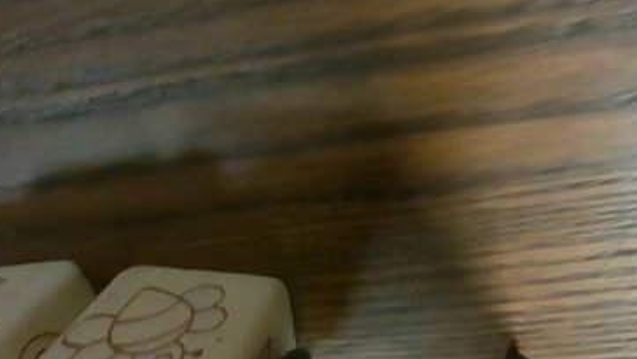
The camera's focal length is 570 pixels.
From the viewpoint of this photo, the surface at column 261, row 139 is 8.7 centimetres away.
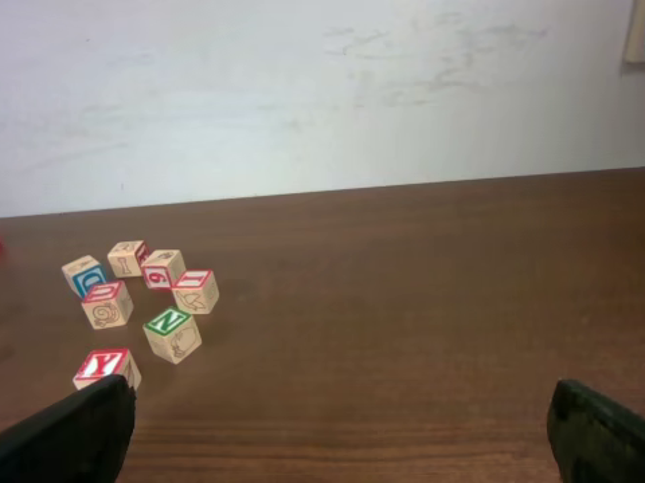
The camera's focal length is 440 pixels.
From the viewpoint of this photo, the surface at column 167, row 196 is 65.7 centimetres away.
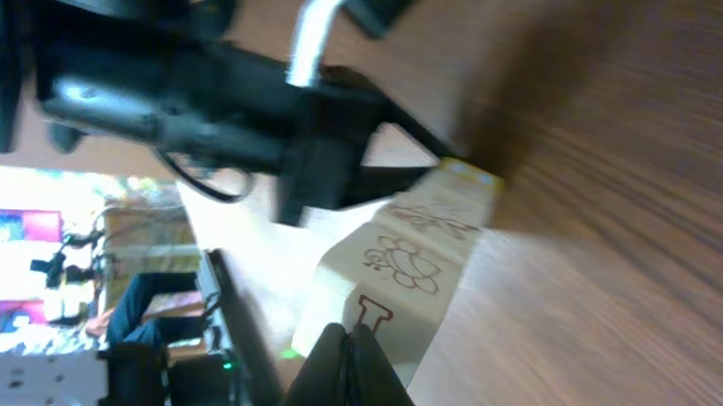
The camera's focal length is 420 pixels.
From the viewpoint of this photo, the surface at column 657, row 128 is 16.4 centimetres away.
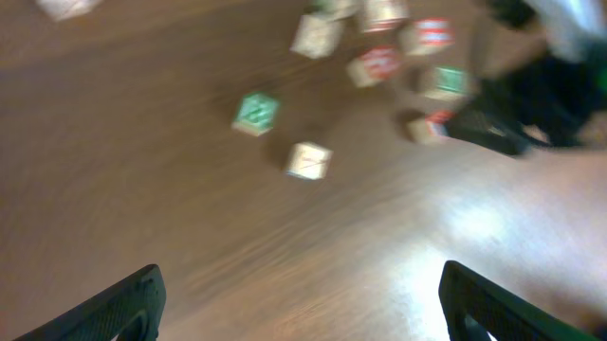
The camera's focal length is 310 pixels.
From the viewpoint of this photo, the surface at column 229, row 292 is 31.5 centimetres away.
